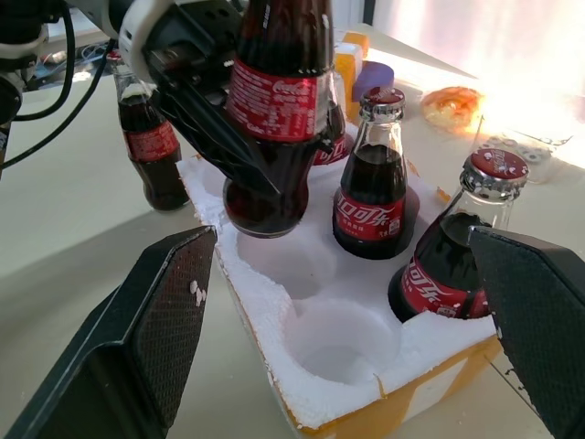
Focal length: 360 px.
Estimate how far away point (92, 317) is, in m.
0.061
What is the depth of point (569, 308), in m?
0.064
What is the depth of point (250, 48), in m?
0.161
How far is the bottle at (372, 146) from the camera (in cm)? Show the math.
True size ≈ 12.5 cm
Opposite edges: (365, 257), (377, 87)
Apparent size = √((377 - 365)² + (257 - 87)²) = 170 px
Distance from the camera = focal length × true size / apparent size = 360 × 12.5 / 170 = 26.5 cm
